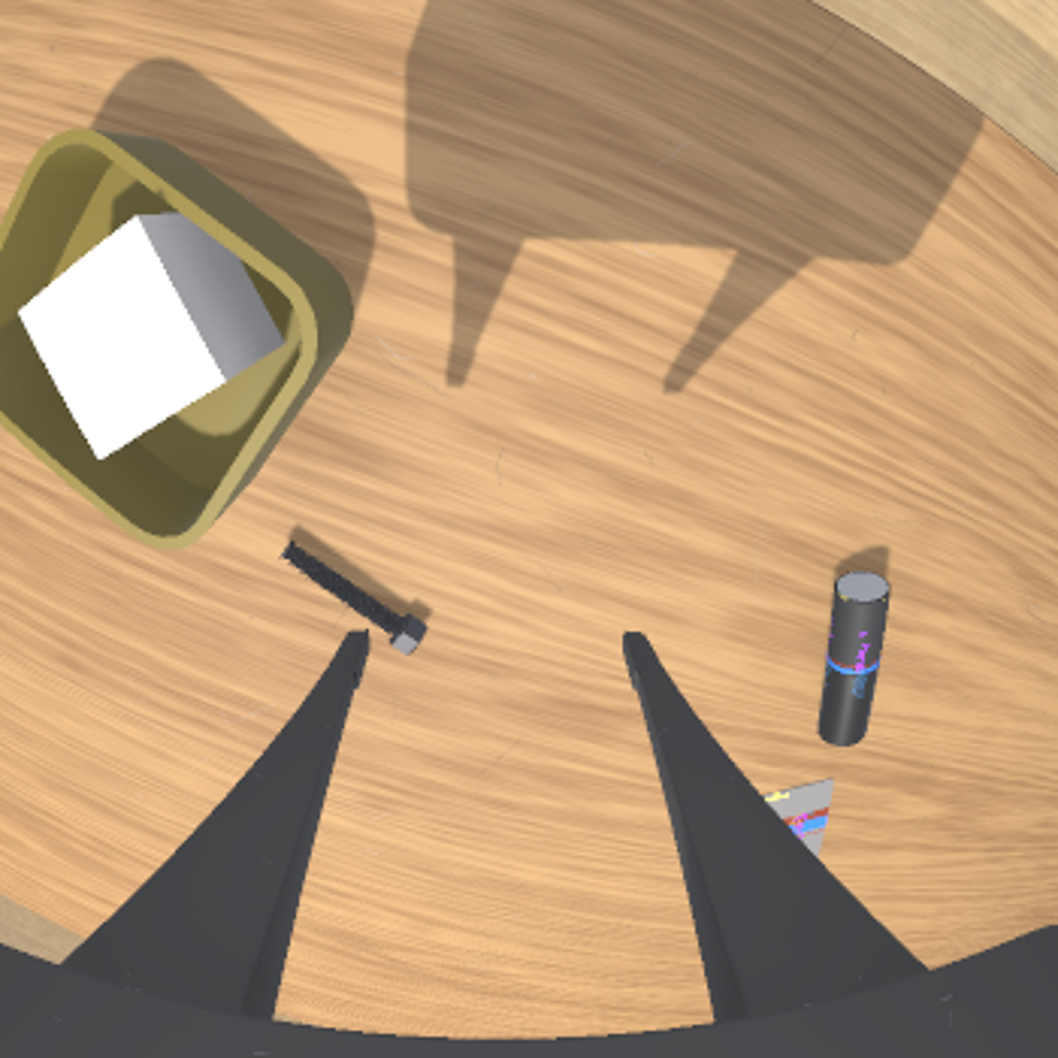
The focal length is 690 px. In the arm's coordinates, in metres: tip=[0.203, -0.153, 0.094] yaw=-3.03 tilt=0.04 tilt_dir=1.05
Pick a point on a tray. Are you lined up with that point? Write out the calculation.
Tray: pixel (210, 430)
Where the gripper would land: (502, 505)
Gap right in the image: about -0.095 m
Gap up in the image: about 0.025 m
Image right, in the arm's axes = (cos(yaw), sin(yaw)) = (cos(-3.03), sin(-3.03)) = (-0.994, -0.111)
Image up, in the arm's axes = (-sin(yaw), cos(yaw)) = (0.111, -0.994)
Move = gap right * image right + gap up * image up = -0.095 * (-0.994, -0.111) + 0.025 * (0.111, -0.994) = (0.097, -0.014) m
New position = tip + move = (0.203, -0.153) + (0.097, -0.014) = (0.300, -0.167) m
Distance to move = sqrt(0.097^2 + (-0.014)^2) = 0.098 m
Lined up (within 0.02 m)? 0.098 >= 0.02, so no
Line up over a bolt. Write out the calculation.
Bolt: pixel (370, 606)
Where the gripper would land: (502, 505)
Gap right in the image: about -0.044 m
Gap up in the image: about -0.034 m
Image right, in the arm's axes = (cos(yaw), sin(yaw)) = (cos(-3.03), sin(-3.03)) = (-0.994, -0.111)
Image up, in the arm's axes = (-sin(yaw), cos(yaw)) = (0.111, -0.994)
Move = gap right * image right + gap up * image up = -0.044 * (-0.994, -0.111) + (-0.034) * (0.111, -0.994) = (0.040, 0.039) m
New position = tip + move = (0.203, -0.153) + (0.040, 0.039) = (0.243, -0.114) m
Distance to move = sqrt(0.040^2 + 0.039^2) = 0.056 m
Lined up already (within 0.02 m)? 0.056 >= 0.02, so no
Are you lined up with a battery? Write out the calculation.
Battery: pixel (853, 657)
Where the gripper would land: (502, 505)
Gap right in the image: about 0.125 m
Gap up in the image: about -0.051 m
Image right, in the arm's axes = (cos(yaw), sin(yaw)) = (cos(-3.03), sin(-3.03)) = (-0.994, -0.111)
Image up, in the arm's axes = (-sin(yaw), cos(yaw)) = (0.111, -0.994)
Move = gap right * image right + gap up * image up = 0.125 * (-0.994, -0.111) + (-0.051) * (0.111, -0.994) = (-0.130, 0.037) m
New position = tip + move = (0.203, -0.153) + (-0.130, 0.037) = (0.073, -0.116) m
Distance to move = sqrt((-0.130)^2 + 0.037^2) = 0.135 m
Lined up (within 0.02 m)? 0.135 >= 0.02, so no
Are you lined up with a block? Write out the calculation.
Block: pixel (146, 327)
Where the gripper would land: (502, 505)
Gap right in the image: about -0.087 m
Gap up in the image: about 0.067 m
Image right, in the arm's axes = (cos(yaw), sin(yaw)) = (cos(-3.03), sin(-3.03)) = (-0.994, -0.111)
Image up, in the arm's axes = (-sin(yaw), cos(yaw)) = (0.111, -0.994)
Move = gap right * image right + gap up * image up = -0.087 * (-0.994, -0.111) + 0.067 * (0.111, -0.994) = (0.094, -0.057) m
New position = tip + move = (0.203, -0.153) + (0.094, -0.057) = (0.297, -0.210) m
Distance to move = sqrt(0.094^2 + (-0.057)^2) = 0.110 m
Lined up (within 0.02 m)? 0.110 >= 0.02, so no
